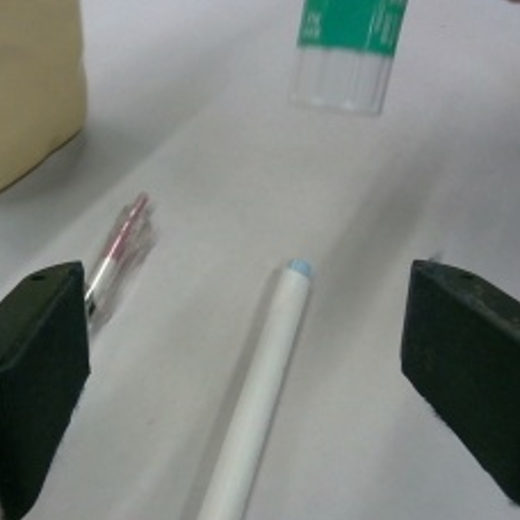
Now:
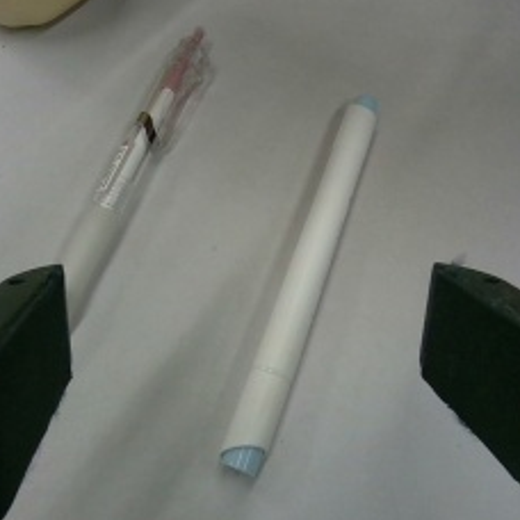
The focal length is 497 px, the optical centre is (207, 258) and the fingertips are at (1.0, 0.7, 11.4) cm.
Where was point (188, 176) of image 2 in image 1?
[127, 346]
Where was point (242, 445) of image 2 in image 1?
out of view
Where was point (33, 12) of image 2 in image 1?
out of view
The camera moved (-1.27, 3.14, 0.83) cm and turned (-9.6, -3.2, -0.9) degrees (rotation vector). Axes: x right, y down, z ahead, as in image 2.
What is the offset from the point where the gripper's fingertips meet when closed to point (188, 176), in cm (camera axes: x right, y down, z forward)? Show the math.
Same point in image 1: (127, 346)
Lens distortion: small
Corrected for the turn = (127, 346) rotated by (9.6, 3.2, 0.9) degrees = (156, 260)
Disparity in y = 260 - 176 = 84 px
Pixels from centre = 260 - 258 = 2 px
Depth = (focal length × move down - pixels from centre × move ahead) / disparity = (497 × 3.14 - 2 × 0.83) / 84 = (1560.58 - 1.66) / 84 = 1558.92 / 84 = 18.6 cm
Right of the camera = (x - centre x) × depth / focal length = (188 - 207) × 18.6 / 497 = -0.7 cm
Down from the camera = (y - centre y) × depth / focal length = (176 - 258) × 18.6 / 497 = -3.1 cm
Offset = (right, down, depth) - fingertips = (-0.7, -3.1, 18.6) - (1.0, 0.7, 11.4) = (-1.7, -3.8, 7.2) cm
Between the fingers? no
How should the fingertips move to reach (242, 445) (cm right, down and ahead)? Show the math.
Same point in image 1: out of view, so can't triangulate
Depth ≈ 13.7 cm
Right of the camera = (x - centre x) × depth / focal length = (242 - 207) × 13.7 / 497 = 1.0 cm
Down from the camera = (y - centre y) × depth / focal length = (445 - 258) × 13.7 / 497 = 5.2 cm
Offset = (right, down, depth) - fingertips = (1.0, 5.2, 13.7) - (1.0, 0.7, 11.4) = (0.0, 4.5, 2.3) cm
Between the fingers? no
